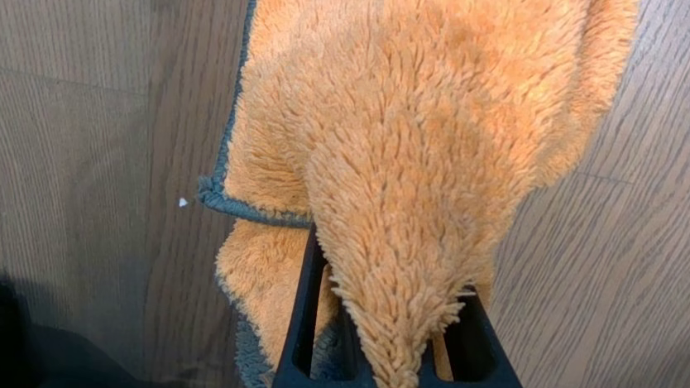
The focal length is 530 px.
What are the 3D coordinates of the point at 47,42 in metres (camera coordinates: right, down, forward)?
(-0.221, -0.112, 0.394)

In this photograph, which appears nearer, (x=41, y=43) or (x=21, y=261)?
(x=41, y=43)

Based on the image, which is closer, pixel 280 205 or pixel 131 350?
pixel 280 205

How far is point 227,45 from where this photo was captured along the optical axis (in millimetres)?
383

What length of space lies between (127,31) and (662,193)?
40.9cm

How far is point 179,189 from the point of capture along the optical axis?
1.397 ft

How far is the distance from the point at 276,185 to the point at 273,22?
36 millimetres

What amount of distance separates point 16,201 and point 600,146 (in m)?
0.469

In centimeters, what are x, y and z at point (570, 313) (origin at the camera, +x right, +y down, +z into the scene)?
(18.7, 10.0, 43.5)

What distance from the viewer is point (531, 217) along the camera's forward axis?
409 millimetres

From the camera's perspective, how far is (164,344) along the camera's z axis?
0.481 m

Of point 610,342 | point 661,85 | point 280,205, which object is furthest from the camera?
point 610,342

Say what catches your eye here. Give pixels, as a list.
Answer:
- cloth (430, 115)

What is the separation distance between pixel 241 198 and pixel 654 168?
0.361 meters

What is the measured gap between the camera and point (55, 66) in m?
0.400

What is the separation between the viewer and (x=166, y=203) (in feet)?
1.415

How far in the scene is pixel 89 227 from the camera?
0.446m

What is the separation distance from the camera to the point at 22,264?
464 millimetres
